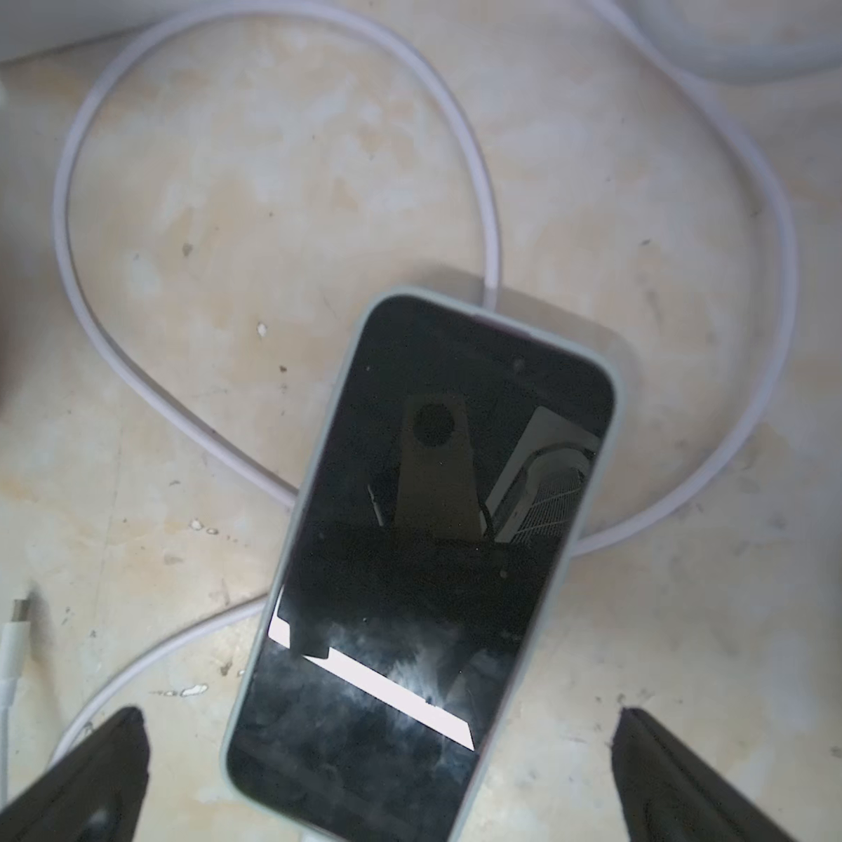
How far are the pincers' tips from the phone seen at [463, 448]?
65 millimeters.
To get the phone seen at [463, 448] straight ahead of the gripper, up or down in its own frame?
Up.
